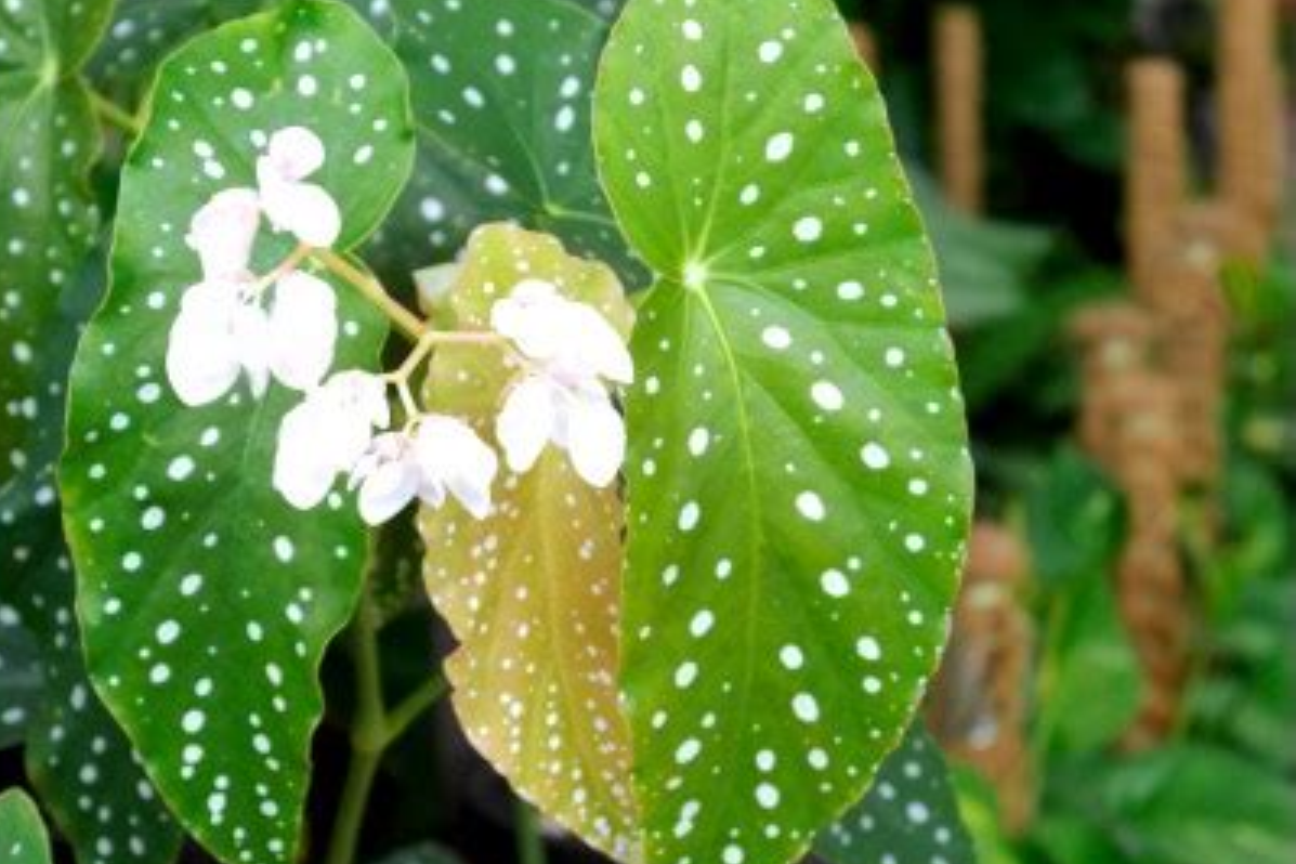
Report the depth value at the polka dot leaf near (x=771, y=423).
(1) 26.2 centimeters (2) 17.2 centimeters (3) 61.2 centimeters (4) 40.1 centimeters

3

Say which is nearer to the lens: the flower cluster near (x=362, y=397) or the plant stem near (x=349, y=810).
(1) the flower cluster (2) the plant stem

1

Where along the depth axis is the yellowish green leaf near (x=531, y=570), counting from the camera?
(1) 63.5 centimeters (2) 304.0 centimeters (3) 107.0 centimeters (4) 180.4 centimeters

1

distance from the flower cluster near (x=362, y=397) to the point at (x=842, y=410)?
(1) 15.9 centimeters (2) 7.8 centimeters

2

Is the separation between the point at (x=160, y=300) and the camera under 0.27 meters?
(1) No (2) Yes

1

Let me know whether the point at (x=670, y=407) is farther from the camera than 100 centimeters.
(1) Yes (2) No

2

